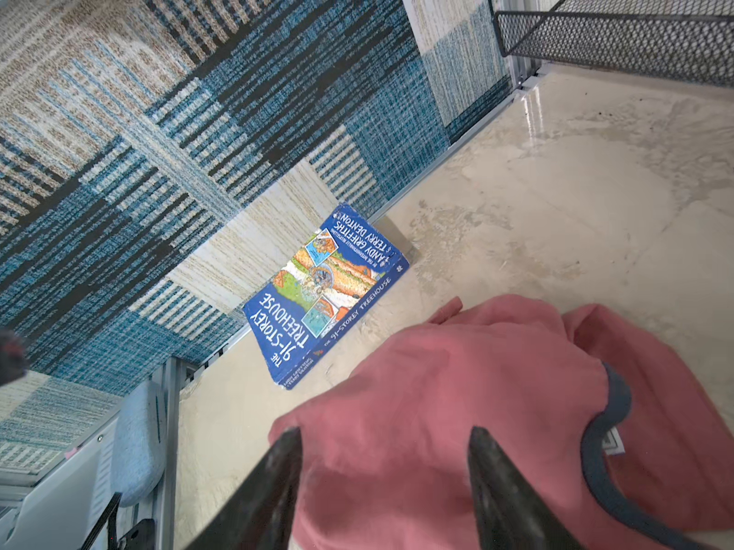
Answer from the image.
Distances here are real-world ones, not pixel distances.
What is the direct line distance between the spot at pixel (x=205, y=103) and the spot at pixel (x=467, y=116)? 39.0 cm
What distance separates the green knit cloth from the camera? No green knit cloth in this image
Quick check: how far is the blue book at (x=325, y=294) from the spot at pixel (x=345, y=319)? 4.4 cm
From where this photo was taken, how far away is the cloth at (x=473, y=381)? 17.9 cm
